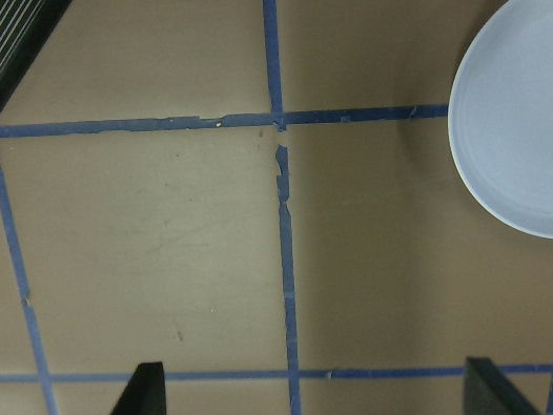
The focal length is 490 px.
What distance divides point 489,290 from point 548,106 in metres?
0.160

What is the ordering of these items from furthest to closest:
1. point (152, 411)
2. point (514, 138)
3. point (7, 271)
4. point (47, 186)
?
point (7, 271), point (47, 186), point (514, 138), point (152, 411)

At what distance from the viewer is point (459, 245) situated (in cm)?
41.4

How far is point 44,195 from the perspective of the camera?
412 millimetres

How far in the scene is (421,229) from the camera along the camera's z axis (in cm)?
41.1

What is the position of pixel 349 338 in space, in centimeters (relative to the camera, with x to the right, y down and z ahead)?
(6.6, 11.9, 44.6)

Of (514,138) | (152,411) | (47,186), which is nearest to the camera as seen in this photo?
(152,411)

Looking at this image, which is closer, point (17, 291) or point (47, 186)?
point (47, 186)

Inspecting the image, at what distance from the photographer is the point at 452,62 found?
14.53 inches

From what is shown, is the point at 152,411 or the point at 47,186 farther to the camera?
the point at 47,186

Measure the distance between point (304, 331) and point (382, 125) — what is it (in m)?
0.196

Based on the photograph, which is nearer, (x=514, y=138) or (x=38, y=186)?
(x=514, y=138)

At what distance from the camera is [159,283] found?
0.435m

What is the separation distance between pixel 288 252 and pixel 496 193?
6.86 inches

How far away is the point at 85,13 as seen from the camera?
36.4 cm

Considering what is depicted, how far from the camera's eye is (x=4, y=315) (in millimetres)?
452

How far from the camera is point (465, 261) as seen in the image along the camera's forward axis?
418mm

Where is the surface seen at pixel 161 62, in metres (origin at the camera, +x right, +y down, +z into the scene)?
(-0.089, -0.112, 0.375)

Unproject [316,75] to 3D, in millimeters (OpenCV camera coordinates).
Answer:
(31, -102, 374)

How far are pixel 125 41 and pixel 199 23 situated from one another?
5.9 centimetres

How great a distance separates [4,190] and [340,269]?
294mm

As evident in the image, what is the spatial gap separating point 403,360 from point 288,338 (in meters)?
0.107

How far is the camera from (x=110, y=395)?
47.6 centimetres
